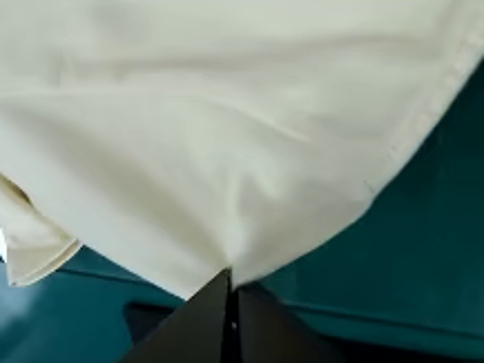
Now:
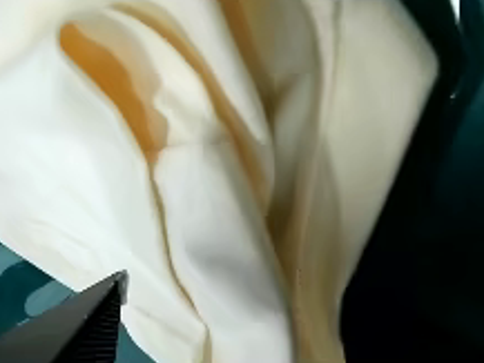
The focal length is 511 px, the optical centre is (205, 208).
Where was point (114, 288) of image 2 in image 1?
on the gripper
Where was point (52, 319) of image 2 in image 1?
on the gripper
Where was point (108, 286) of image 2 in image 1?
on the gripper
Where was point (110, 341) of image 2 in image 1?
on the gripper
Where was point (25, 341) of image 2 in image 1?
on the gripper
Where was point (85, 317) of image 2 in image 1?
on the gripper
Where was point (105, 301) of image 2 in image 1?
on the gripper
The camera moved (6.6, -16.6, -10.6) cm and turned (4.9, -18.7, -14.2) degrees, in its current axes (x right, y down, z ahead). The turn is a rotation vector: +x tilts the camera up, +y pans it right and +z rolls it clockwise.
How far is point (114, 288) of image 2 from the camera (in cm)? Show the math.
Match in image 1: it moves with the camera, so can't triangulate
Depth by eye ≈ 15.2 cm
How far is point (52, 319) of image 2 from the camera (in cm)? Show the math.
Match in image 1: it moves with the camera, so can't triangulate
Depth by eye ≈ 12.8 cm
